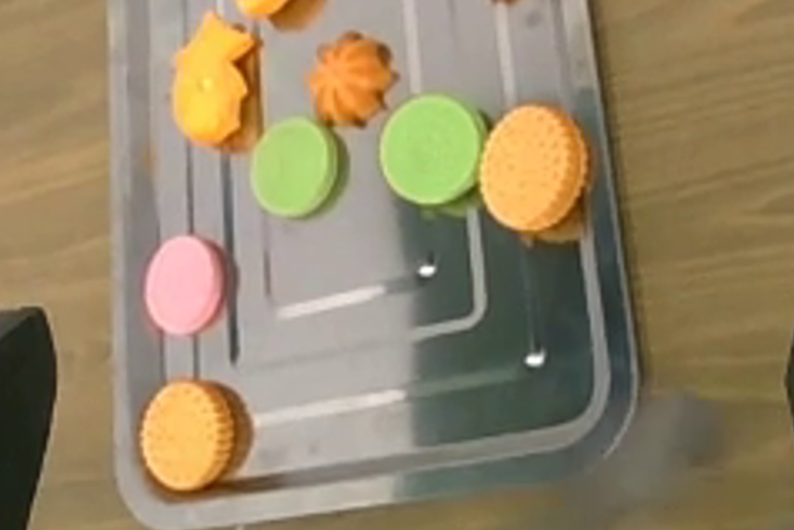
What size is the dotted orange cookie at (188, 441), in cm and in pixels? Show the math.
Physical span: about 4.7 cm
Edges: (188, 381), (188, 491)
Span in pixels = 491 - 381 = 110 px
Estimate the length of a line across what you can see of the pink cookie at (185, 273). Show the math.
Physical span: about 4.6 cm
Edges: (185, 235), (185, 335)
Span in pixels = 335 - 235 = 100 px
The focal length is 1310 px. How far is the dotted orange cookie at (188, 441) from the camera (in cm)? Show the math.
Depth = focal length * physical span / span in pixels = 1310 * 4.7 / 110 = 56.0 cm
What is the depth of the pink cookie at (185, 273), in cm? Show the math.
Depth = focal length * physical span / span in pixels = 1310 * 4.6 / 100 = 60.3 cm
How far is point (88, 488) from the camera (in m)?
0.614
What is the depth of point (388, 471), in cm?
51.9
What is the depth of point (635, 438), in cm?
46.6
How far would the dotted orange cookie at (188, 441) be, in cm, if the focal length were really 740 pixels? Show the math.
Depth = focal length * physical span / span in pixels = 740 * 4.7 / 110 = 31.6 cm
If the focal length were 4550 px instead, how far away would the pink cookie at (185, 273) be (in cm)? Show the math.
Depth = focal length * physical span / span in pixels = 4550 * 4.6 / 100 = 209.3 cm
